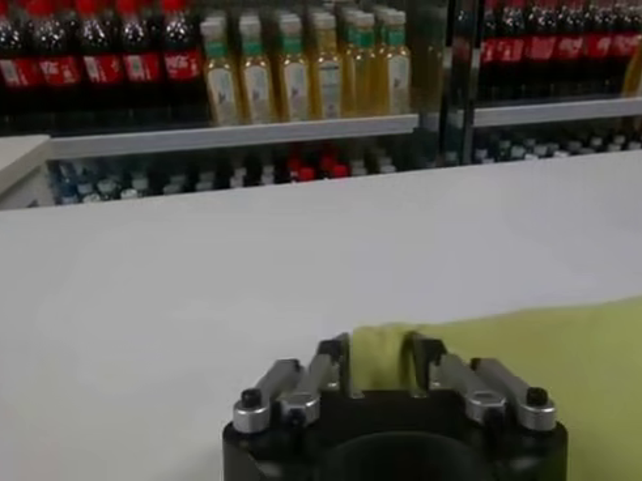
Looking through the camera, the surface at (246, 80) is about 862 mm away.
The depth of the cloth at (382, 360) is 234 mm.
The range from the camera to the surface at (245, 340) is 243 mm.
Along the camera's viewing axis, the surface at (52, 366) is 235 mm out.
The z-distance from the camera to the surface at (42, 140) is 621 mm.
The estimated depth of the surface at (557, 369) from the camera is 208 mm.
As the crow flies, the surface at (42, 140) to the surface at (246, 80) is 382 mm.
